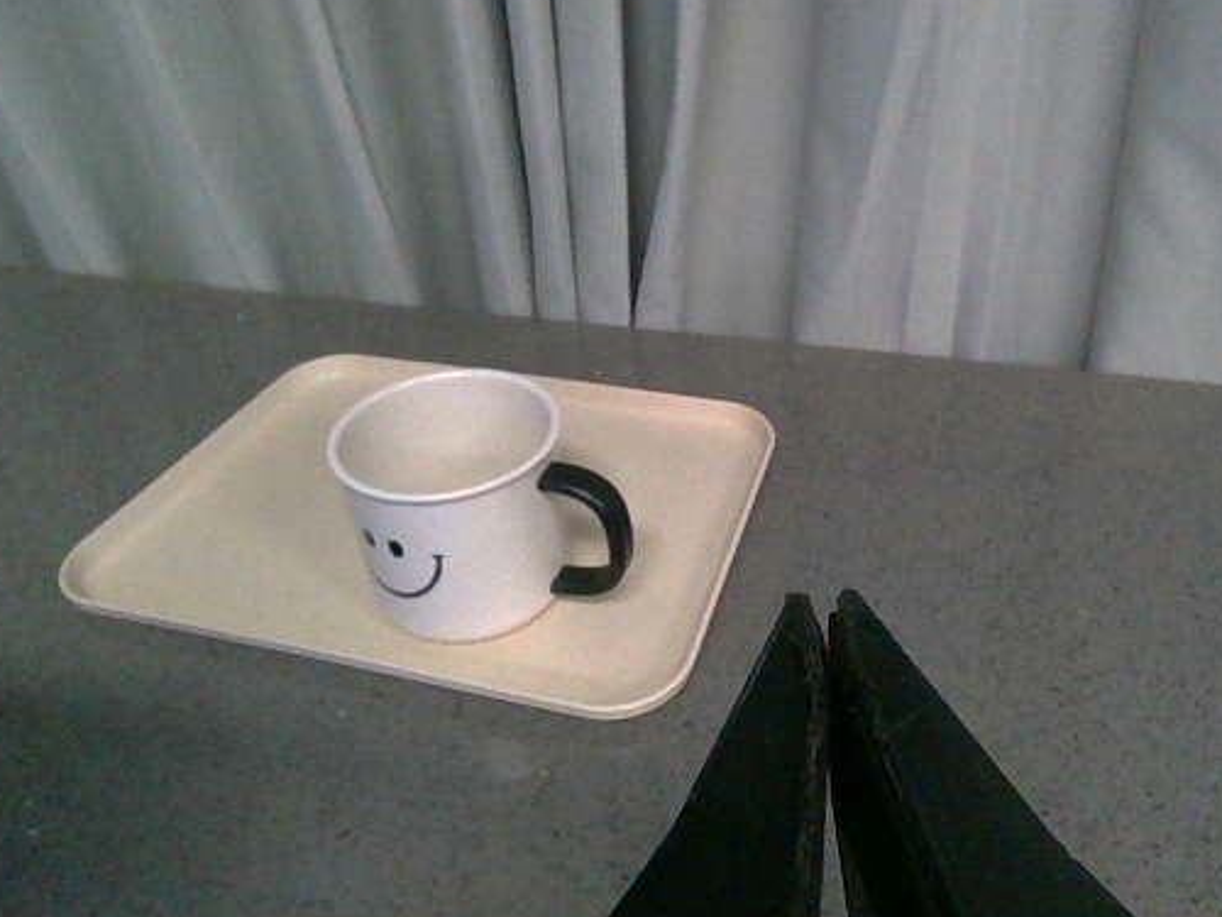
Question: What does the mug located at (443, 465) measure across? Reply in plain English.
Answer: The mug located at (443, 465) has a width of 88 mm.

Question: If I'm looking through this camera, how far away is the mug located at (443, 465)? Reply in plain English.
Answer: From the lens, the mug located at (443, 465) is about 452 mm away.

